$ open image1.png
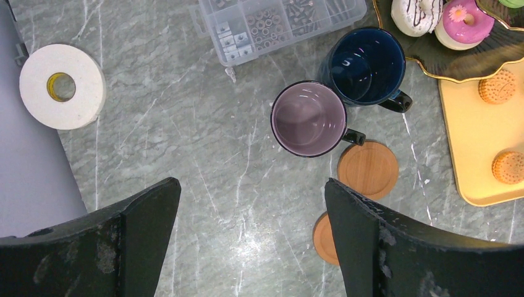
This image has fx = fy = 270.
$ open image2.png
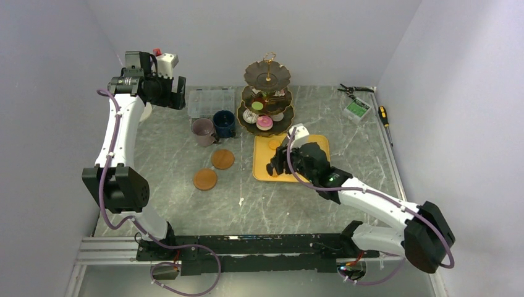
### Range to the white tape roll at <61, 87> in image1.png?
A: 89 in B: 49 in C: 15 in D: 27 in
C

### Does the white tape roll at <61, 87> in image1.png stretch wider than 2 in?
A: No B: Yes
B

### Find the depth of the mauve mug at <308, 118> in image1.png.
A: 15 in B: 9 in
A

